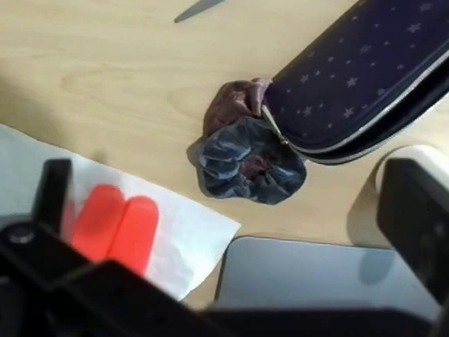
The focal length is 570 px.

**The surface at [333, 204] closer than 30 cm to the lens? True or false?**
False.

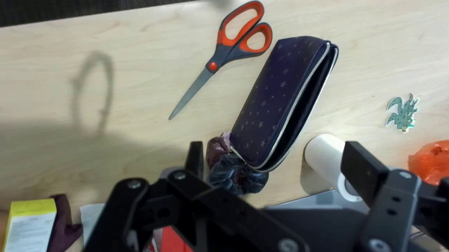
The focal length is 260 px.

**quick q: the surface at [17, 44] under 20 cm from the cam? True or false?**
False.

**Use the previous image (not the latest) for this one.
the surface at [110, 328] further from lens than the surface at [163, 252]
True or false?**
False.

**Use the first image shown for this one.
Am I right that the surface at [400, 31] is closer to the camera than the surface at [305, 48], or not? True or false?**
True.

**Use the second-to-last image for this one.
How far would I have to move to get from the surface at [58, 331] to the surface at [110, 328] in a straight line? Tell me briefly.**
~1.7 cm

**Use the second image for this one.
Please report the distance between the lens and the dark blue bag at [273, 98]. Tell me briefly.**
Depth: 32.9 cm.

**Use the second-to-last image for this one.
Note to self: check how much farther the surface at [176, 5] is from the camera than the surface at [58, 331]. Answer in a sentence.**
My estimate is 37.0 cm.

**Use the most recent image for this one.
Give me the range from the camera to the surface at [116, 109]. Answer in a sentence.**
That's 38.3 cm.

